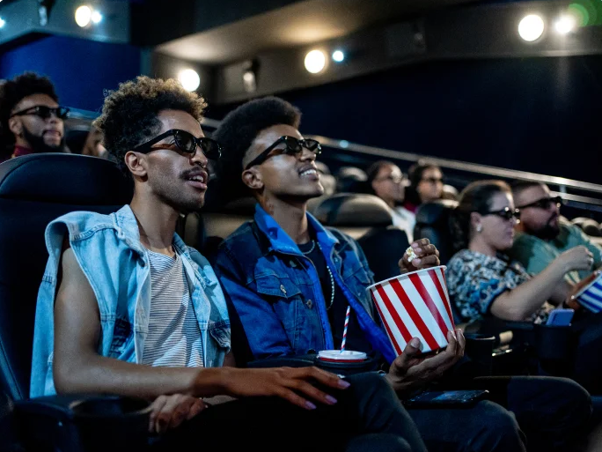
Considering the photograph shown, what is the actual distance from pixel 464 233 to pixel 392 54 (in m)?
4.32

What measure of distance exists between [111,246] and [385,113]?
23.9 feet

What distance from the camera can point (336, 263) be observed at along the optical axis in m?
2.02

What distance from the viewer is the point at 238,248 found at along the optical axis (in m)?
1.92

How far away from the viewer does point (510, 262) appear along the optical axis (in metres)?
2.77

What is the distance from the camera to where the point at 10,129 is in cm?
305

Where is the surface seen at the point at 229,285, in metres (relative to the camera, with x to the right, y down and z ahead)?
(-0.21, 0.17, 1.84)

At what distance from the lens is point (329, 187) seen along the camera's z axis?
5134mm

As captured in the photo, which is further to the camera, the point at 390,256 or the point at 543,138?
the point at 543,138

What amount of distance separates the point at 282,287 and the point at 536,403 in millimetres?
806

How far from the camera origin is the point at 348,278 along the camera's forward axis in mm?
2023

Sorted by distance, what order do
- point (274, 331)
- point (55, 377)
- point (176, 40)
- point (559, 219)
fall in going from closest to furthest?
point (55, 377)
point (274, 331)
point (559, 219)
point (176, 40)

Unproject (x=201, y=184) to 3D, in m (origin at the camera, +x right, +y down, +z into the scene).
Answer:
(-0.26, -0.11, 1.64)

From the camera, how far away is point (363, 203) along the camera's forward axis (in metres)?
2.86

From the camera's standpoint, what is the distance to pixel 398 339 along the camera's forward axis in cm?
154

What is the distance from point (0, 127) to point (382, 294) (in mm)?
2370

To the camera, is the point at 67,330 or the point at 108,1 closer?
the point at 67,330

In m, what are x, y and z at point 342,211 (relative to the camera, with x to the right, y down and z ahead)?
(0.19, -0.06, 2.83)

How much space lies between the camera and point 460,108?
7788 millimetres

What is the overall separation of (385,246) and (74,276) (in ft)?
4.92

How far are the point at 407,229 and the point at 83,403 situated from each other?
3673mm

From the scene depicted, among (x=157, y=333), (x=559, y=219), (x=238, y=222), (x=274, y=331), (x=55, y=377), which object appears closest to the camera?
(x=55, y=377)

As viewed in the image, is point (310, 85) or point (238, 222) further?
point (310, 85)
